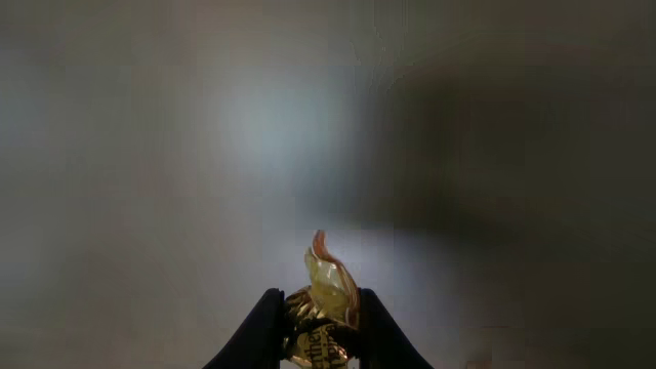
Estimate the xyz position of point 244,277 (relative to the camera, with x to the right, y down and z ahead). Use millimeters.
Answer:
(-47, 51, 191)

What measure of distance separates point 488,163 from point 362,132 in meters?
0.06

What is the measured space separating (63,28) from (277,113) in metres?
0.13

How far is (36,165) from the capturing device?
0.654 feet

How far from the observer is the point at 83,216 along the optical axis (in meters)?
0.20

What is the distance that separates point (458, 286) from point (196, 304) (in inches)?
5.88

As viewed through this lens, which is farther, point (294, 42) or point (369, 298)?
point (294, 42)

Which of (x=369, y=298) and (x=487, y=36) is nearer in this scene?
(x=369, y=298)

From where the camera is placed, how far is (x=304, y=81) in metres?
0.17

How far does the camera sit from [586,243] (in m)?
0.16

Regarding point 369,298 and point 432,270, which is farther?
point 432,270

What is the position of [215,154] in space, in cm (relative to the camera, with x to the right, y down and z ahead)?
(-5.9, -1.8, 18.0)

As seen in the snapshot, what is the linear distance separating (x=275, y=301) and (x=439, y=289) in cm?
11.5

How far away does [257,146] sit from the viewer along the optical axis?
17.6cm

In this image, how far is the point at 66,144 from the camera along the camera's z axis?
194 millimetres

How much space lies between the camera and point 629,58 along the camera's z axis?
0.15 m

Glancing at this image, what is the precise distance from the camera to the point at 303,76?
0.17m
